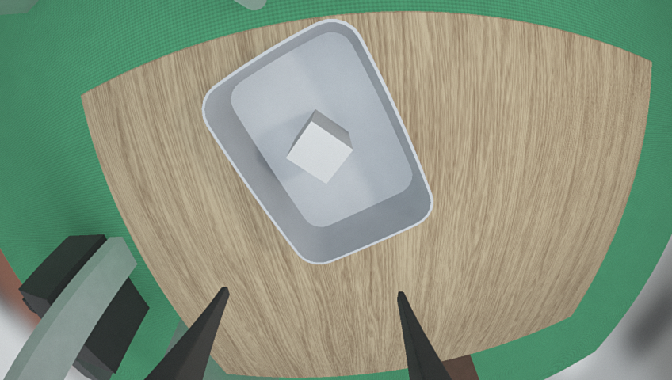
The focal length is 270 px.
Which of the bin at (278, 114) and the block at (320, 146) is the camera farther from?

bin

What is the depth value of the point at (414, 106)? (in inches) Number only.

12.8

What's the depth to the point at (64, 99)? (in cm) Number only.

90.3

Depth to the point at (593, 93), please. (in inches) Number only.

11.9

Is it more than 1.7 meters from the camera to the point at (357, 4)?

Nope.

